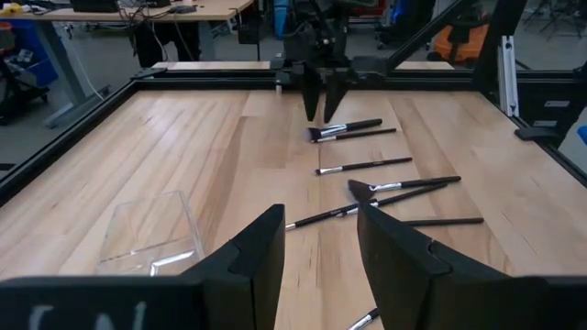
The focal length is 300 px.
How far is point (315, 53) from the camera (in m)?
0.41
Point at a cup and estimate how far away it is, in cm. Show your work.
Position in the image: (151, 234)
Edge pixels: (101, 248), (196, 227)
Size in pixels = sqrt((196 - 101)^2 + (248 - 227)^2) = 97 px
Physical size: about 9.8 cm
Distance = focal length * physical size / size in pixels = 300 * 9.8 / 97 = 30.3 cm
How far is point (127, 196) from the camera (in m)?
0.37
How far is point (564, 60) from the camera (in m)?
2.75
